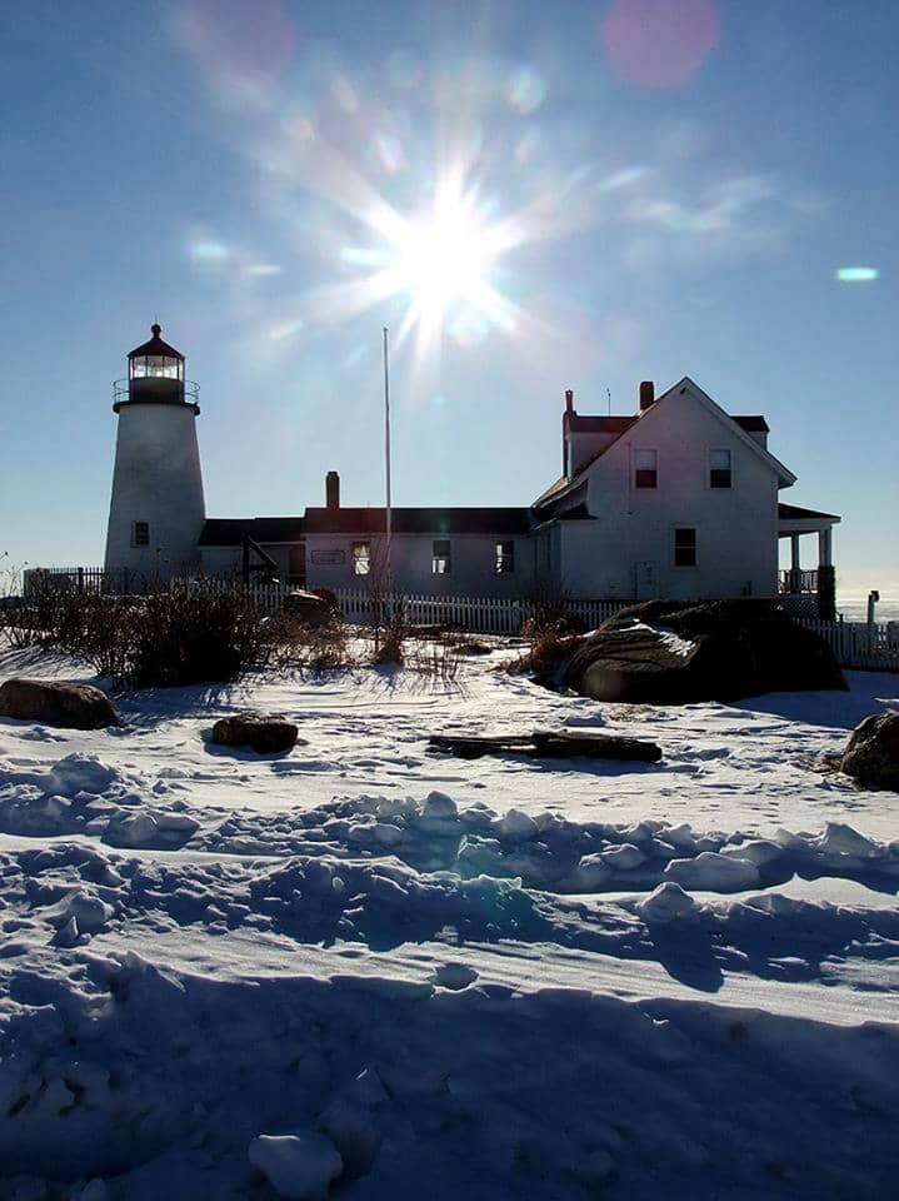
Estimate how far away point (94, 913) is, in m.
3.60
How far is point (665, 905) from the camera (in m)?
3.73
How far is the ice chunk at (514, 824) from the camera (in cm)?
477.7
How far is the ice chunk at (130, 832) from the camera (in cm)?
466.4
